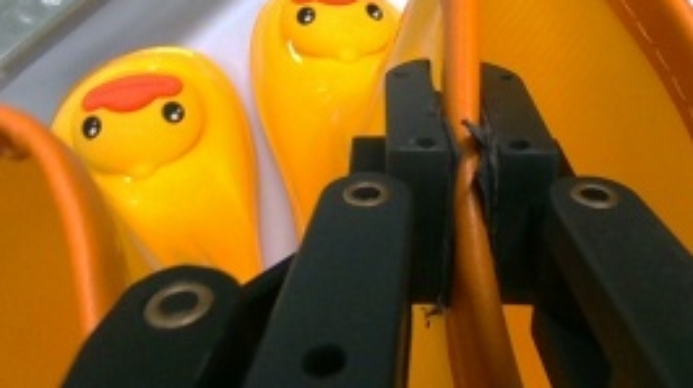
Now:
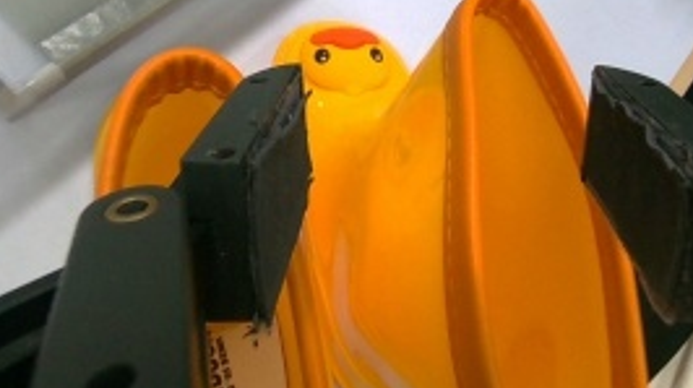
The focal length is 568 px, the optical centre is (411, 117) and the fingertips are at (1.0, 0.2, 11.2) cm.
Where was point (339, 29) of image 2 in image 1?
out of view
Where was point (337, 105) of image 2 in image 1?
[327, 74]
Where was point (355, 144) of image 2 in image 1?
[346, 120]
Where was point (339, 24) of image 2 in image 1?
out of view
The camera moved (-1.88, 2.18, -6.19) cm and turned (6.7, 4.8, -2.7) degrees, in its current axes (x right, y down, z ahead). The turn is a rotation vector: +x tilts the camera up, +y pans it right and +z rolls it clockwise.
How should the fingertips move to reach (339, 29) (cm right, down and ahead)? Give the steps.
Same point in image 1: out of view, so can't triangulate
Estimated depth ≈ 33.3 cm
Right of the camera = (x - centre x) × depth / focal length = (339 - 411) × 33.3 / 568 = -4.2 cm
Down from the camera = (y - centre y) × depth / focal length = (29 - 117) × 33.3 / 568 = -5.2 cm
Offset = (right, down, depth) - fingertips = (-4.2, -5.2, 33.3) - (1.0, 0.2, 11.2) = (-5.2, -5.4, 22.1) cm
Between the fingers? no
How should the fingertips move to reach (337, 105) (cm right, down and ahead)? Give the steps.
Same point in image 1: (327, 74)
Lens distortion: small
Without the rotation = (327, 74) rotated by (-6.7, -4.8, 2.7) degrees = (278, 135)
Disparity in x = 278 - 337 = -59 px
Pixels from centre = 278 - 411 = -133 px
Depth = (focal length × move right - pixels from centre × move ahead) / disparity = (568 × (-1.88) - (-133) × (-6.19)) / (-59) = (-1067.84 - 823.27) / (-59) = -1891.11 / (-59) = 32.1 cm
Right of the camera = (x - centre x) × depth / focal length = (337 - 411) × 32.1 / 568 = -4.2 cm
Down from the camera = (y - centre y) × depth / focal length = (105 - 117) × 32.1 / 568 = -0.7 cm
Offset = (right, down, depth) - fingertips = (-4.2, -0.7, 32.1) - (1.0, 0.2, 11.2) = (-5.2, -0.9, 20.9) cm
Between the fingers? no
